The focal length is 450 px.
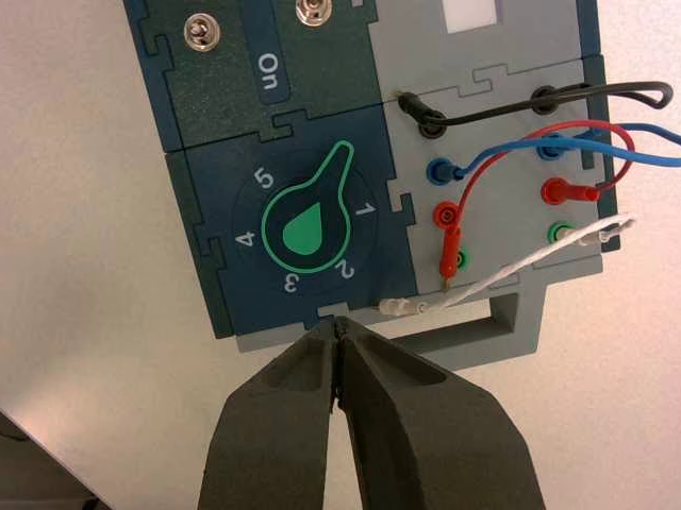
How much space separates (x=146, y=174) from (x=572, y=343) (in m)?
0.33

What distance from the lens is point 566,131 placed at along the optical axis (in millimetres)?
230

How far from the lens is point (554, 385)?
0.35 m

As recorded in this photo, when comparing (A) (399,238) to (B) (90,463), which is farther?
(B) (90,463)

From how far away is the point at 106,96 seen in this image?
0.934ft

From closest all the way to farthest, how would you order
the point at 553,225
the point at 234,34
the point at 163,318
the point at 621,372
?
the point at 234,34
the point at 553,225
the point at 163,318
the point at 621,372

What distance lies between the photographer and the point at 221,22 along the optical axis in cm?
20.7

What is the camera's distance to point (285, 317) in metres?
0.23

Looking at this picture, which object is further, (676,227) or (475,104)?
(676,227)

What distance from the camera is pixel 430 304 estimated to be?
0.24 m

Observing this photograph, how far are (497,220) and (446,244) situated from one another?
0.04 meters

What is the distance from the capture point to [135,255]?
0.30m

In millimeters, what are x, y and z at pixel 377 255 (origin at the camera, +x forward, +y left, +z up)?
(234, -18, 0)

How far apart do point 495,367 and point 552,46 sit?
222 mm

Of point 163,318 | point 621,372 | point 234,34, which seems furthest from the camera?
point 621,372

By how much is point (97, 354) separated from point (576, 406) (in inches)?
14.28

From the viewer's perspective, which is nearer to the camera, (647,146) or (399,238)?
(399,238)

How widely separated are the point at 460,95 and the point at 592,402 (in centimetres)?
27.0

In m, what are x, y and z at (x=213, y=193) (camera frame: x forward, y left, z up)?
(0.220, 0.063, 0.030)

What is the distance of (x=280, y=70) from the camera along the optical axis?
0.699ft

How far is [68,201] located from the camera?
0.29 meters

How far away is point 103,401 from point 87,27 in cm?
26.1

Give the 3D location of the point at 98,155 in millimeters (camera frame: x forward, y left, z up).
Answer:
(291, 163, 67)
